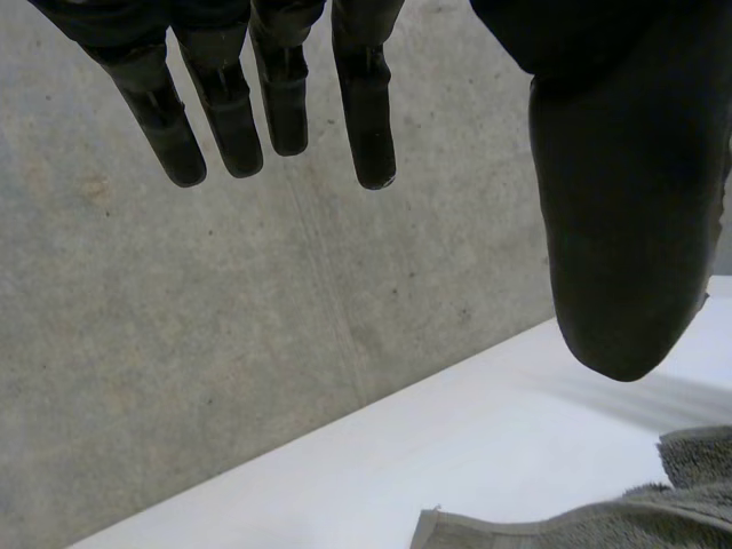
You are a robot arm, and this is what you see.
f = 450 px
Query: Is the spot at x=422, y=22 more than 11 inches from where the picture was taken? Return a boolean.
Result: true
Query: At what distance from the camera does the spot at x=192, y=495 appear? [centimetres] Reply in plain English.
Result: Relative to the camera, the spot at x=192, y=495 sits at a depth of 57.1 centimetres.
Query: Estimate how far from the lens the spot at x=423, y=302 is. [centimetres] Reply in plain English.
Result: Along the camera's viewing axis, the spot at x=423, y=302 is 72.1 centimetres out.
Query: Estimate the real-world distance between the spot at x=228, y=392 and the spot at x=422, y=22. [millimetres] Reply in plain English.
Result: The distance separating the spot at x=228, y=392 and the spot at x=422, y=22 is roughly 634 millimetres.
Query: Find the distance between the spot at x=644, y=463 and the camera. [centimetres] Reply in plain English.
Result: Looking through the camera, the spot at x=644, y=463 is about 46.1 centimetres away.
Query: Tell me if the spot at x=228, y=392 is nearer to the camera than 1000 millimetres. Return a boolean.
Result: true
